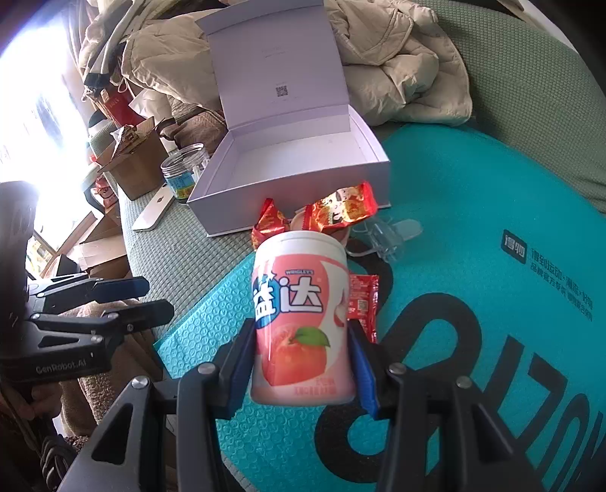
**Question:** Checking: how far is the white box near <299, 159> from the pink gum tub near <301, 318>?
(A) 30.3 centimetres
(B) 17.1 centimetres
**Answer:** (A) 30.3 centimetres

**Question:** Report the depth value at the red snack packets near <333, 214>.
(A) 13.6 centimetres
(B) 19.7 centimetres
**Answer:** (B) 19.7 centimetres

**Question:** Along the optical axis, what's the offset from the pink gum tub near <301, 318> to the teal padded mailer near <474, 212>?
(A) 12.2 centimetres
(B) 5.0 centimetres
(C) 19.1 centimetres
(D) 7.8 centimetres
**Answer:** (A) 12.2 centimetres

